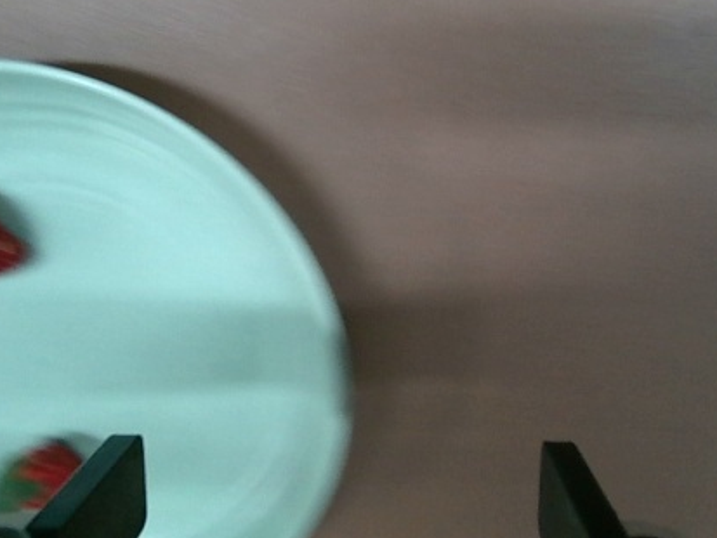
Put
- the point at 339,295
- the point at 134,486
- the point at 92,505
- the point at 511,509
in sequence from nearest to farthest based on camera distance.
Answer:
the point at 92,505 → the point at 134,486 → the point at 339,295 → the point at 511,509

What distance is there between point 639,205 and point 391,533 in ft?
0.49

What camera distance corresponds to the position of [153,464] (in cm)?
24.6

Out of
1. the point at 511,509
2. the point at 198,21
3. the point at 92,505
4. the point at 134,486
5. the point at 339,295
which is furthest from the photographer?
the point at 511,509

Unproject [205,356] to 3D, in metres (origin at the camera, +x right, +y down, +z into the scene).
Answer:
(-0.051, 0.029, 0.231)

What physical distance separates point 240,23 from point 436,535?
193 millimetres

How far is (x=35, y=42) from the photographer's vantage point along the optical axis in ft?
0.67

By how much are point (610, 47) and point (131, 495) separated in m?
0.17

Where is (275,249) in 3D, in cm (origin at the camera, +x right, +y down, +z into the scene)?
(-2.5, -0.6, 20.5)

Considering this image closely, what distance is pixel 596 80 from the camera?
0.20 meters

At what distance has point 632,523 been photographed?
0.820 feet

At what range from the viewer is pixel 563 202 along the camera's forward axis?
0.21 m

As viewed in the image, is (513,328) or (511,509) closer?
(513,328)

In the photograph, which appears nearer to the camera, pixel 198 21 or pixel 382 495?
pixel 198 21

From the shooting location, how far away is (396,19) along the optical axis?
0.20 metres

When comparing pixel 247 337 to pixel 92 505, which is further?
pixel 247 337

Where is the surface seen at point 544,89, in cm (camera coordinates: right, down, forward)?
(5.7, -5.5, 20.0)

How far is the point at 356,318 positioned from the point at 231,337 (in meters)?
0.04

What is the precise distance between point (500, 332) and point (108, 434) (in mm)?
142

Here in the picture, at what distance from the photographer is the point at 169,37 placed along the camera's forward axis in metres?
0.20

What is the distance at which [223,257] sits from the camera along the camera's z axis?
0.22m

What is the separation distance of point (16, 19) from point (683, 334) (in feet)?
0.77

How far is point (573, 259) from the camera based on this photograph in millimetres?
217
